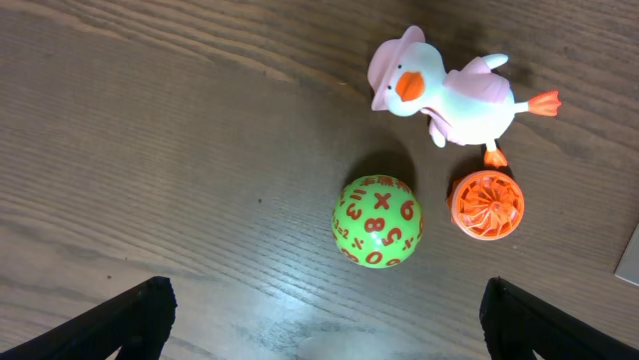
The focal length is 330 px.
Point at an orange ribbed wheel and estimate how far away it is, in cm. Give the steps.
Pixel: (486, 198)
Endpoints: (449, 205), (523, 205)
Apparent size = 523 − 449 = 74 px
Real size ≈ 5.3 cm
Depth = focal length × real size / apparent size = 330 × 5.3 / 74 = 23.6 cm
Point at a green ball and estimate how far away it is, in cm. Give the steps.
Pixel: (377, 219)
Endpoints: (377, 175), (377, 267)
Apparent size = 267 − 175 = 92 px
Real size ≈ 6.2 cm
Depth = focal length × real size / apparent size = 330 × 6.2 / 92 = 22.2 cm
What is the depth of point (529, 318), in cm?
7.6
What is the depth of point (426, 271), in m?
0.27
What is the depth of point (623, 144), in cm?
25.2
